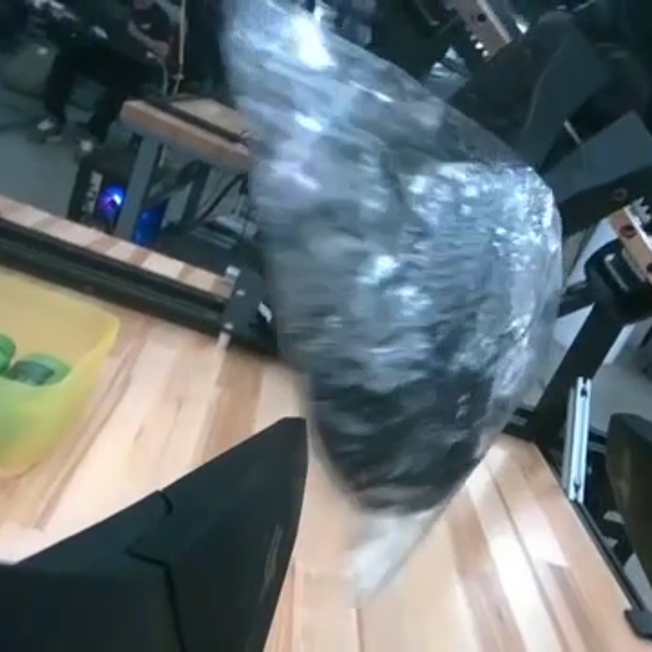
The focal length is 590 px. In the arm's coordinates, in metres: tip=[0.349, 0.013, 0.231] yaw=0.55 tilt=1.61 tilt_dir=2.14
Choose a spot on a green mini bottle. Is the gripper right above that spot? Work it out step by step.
Green mini bottle: pixel (38, 370)
Where the gripper would land: below the picture
Offset right in the picture ≈ -0.216 m
Offset up in the picture ≈ 0.291 m
Picture right, in the arm's axes = (cos(yaw), sin(yaw)) = (cos(0.55), sin(0.55)) = (0.853, 0.523)
Picture up, in the arm's axes = (-sin(yaw), cos(yaw)) = (-0.523, 0.853)
Move = offset right · picture right + offset up · picture up = -0.216 · (0.853, 0.523) + 0.291 · (-0.523, 0.853) = (-0.336, 0.135) m
Goal = tip + move = (0.349, 0.013) + (-0.336, 0.135) = (0.013, 0.148) m
Distance to move = √((-0.336)² + 0.135²) = 0.362 m
Lined up (within 0.02 m)? 0.362 ≥ 0.02, so no
